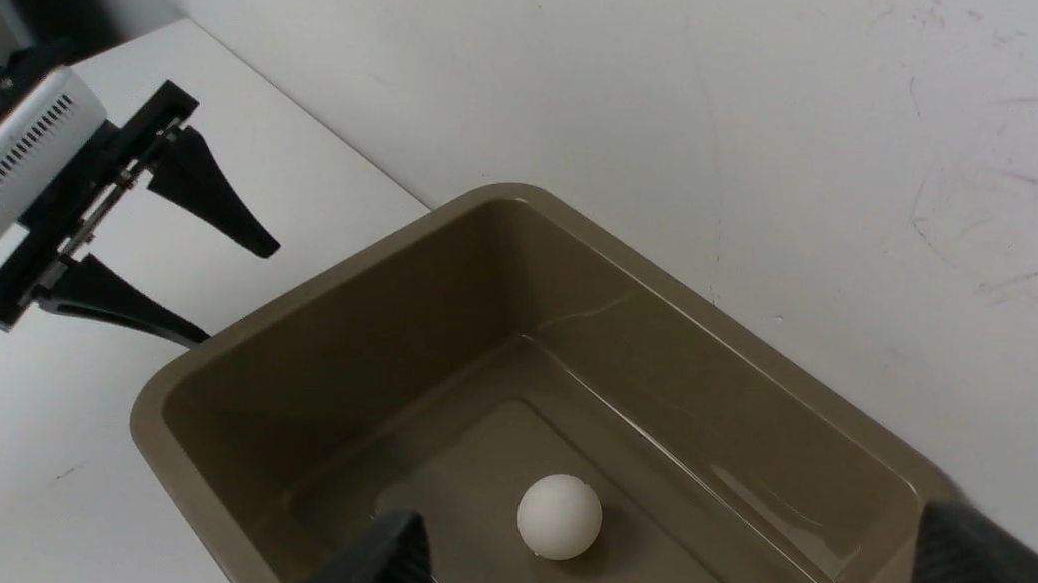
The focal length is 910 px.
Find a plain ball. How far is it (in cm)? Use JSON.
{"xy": [558, 515], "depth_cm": 42.0}
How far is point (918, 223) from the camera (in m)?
0.31
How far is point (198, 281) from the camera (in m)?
0.58
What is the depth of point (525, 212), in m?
0.48
